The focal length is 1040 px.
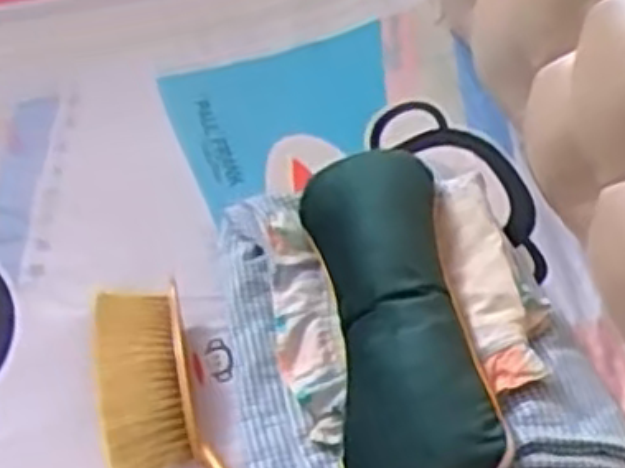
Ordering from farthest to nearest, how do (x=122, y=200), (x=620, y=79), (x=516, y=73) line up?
(x=122, y=200)
(x=516, y=73)
(x=620, y=79)

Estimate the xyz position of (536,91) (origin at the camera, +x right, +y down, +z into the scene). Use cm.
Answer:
(23.0, -14.7, 106.1)

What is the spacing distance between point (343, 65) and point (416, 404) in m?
0.58

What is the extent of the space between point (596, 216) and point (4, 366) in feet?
1.95

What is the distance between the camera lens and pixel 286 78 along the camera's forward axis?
1.31 metres

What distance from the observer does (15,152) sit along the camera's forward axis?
47.33 inches

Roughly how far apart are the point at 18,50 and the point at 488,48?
59.3 cm

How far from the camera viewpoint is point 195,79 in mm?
1301

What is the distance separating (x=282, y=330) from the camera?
1.02 meters

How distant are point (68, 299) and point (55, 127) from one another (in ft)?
0.97

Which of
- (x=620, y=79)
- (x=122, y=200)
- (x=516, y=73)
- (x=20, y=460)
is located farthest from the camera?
(x=122, y=200)

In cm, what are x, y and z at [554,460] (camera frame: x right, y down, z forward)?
(20.2, 18.9, 84.8)

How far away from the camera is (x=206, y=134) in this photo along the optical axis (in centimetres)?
130.5

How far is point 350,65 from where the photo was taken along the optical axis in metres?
1.31

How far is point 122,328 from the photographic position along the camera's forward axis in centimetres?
104.0

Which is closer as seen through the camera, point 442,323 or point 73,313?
point 442,323

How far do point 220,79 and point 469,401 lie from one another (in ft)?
2.00

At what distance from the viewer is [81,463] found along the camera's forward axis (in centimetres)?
95.8

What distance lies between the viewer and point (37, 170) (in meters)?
1.19

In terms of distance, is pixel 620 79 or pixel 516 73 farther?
pixel 516 73

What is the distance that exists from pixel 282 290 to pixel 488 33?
14.71 inches

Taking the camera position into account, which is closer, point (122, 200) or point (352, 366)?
point (352, 366)

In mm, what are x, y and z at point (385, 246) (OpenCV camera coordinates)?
(69, 12, 980)
